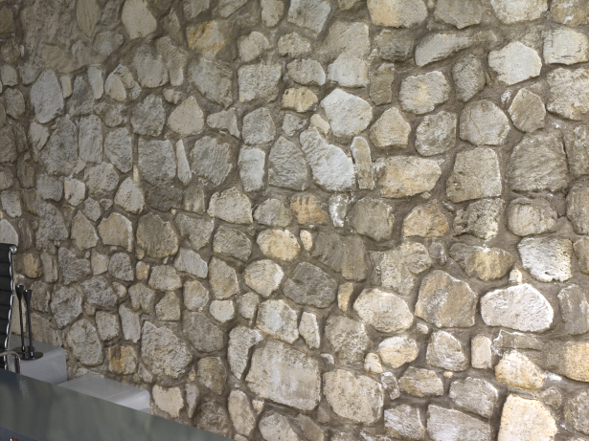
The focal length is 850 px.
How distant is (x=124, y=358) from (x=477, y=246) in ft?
5.56

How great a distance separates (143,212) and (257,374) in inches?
31.1

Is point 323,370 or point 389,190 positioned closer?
point 389,190

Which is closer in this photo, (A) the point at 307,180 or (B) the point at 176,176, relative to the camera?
(A) the point at 307,180

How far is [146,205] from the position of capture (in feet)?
10.9

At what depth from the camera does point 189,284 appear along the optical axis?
321 centimetres

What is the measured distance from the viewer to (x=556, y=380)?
236cm

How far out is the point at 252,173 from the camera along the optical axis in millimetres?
2945

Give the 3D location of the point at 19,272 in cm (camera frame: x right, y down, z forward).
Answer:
(-126, 24, 390)

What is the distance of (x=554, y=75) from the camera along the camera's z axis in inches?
88.5

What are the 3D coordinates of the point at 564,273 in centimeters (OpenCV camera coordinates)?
(73, 14, 229)

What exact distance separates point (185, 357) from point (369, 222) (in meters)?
1.04

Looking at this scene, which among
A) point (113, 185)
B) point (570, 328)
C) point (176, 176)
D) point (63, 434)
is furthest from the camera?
point (113, 185)

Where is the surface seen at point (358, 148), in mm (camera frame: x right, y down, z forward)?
(202, -226, 2665)

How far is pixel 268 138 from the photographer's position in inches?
113

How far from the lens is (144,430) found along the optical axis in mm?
2095

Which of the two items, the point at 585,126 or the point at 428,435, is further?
the point at 428,435

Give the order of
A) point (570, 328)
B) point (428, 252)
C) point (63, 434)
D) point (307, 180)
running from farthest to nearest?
point (307, 180)
point (428, 252)
point (570, 328)
point (63, 434)

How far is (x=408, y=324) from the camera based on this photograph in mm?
2635

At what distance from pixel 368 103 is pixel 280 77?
0.36 meters

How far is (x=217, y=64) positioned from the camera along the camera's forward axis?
2979 millimetres

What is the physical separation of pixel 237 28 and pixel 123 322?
1.32 meters

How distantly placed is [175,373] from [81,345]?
57cm
